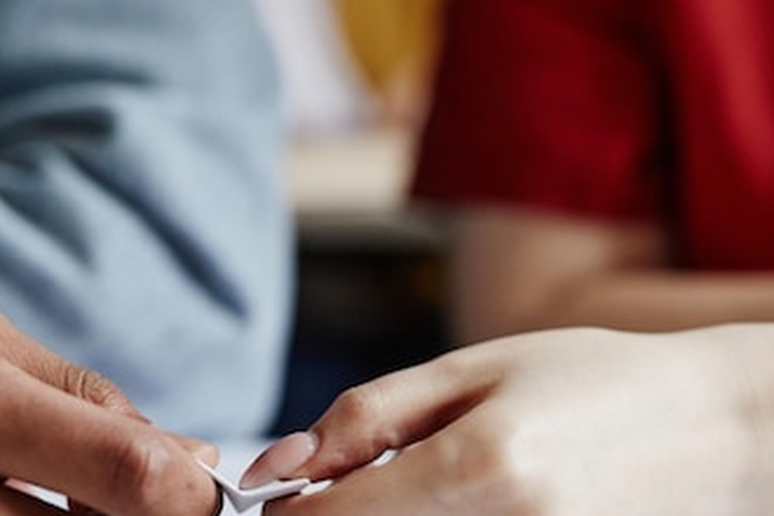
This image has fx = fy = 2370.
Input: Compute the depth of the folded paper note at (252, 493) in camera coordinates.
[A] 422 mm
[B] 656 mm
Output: B
